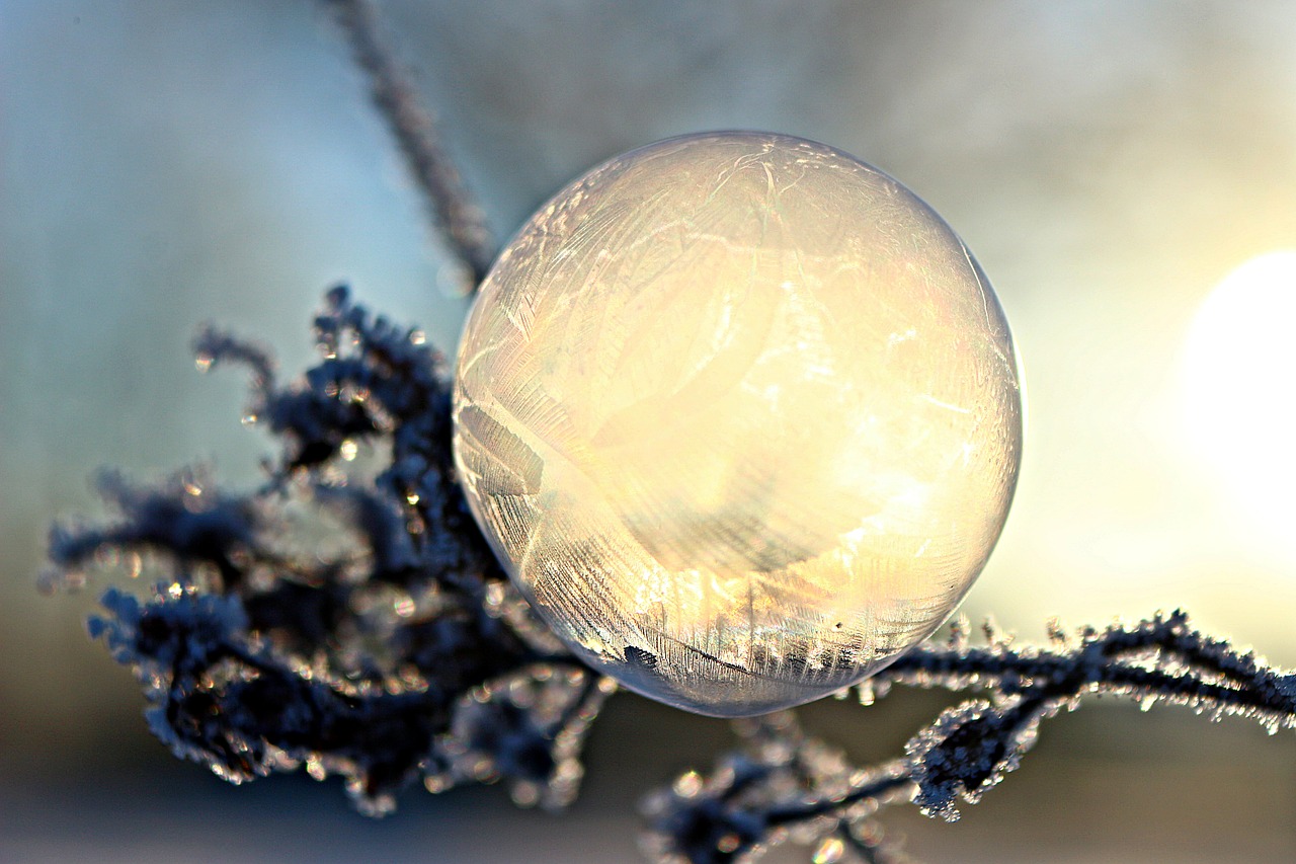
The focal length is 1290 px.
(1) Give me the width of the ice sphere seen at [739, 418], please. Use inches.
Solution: 1.5 inches
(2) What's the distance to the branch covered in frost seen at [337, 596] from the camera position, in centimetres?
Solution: 12.8 centimetres
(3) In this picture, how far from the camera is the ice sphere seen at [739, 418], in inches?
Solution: 3.2 inches
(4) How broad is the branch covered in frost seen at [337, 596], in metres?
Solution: 0.036 metres
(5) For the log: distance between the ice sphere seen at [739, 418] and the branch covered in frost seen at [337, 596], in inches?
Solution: 2.5 inches
